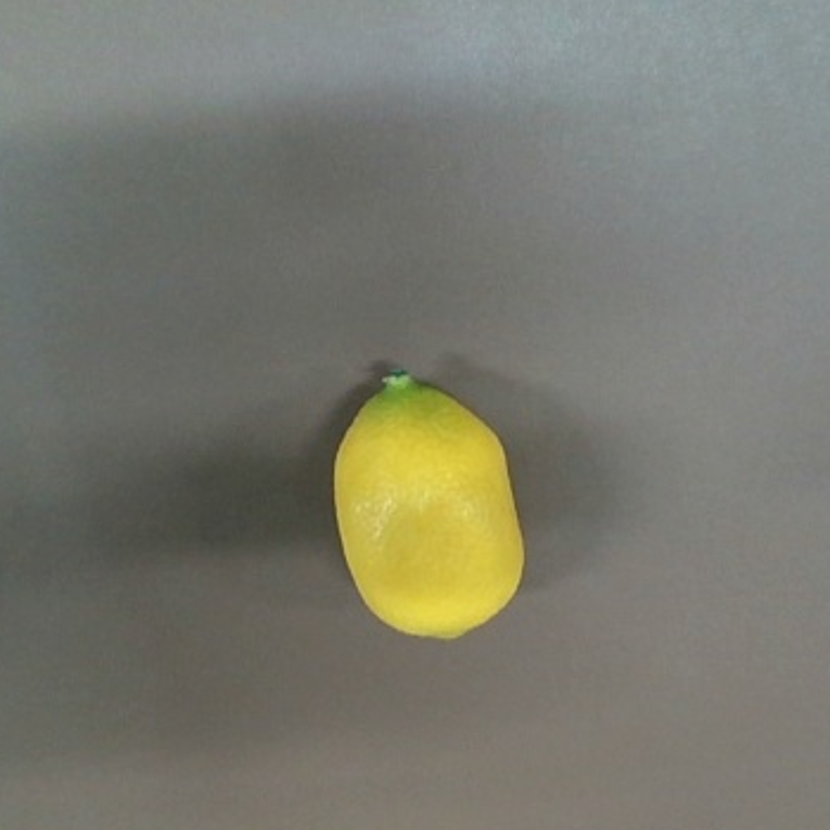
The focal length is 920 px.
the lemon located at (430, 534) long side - 0.090 m
